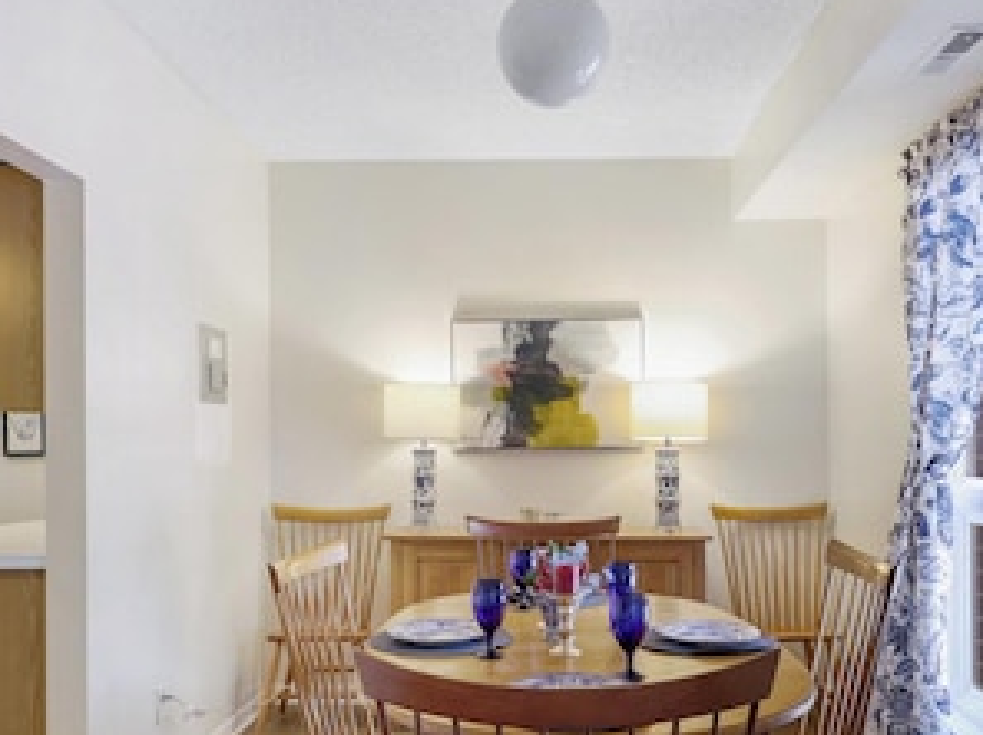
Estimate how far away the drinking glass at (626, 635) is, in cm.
183.2
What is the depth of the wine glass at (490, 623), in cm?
197.3
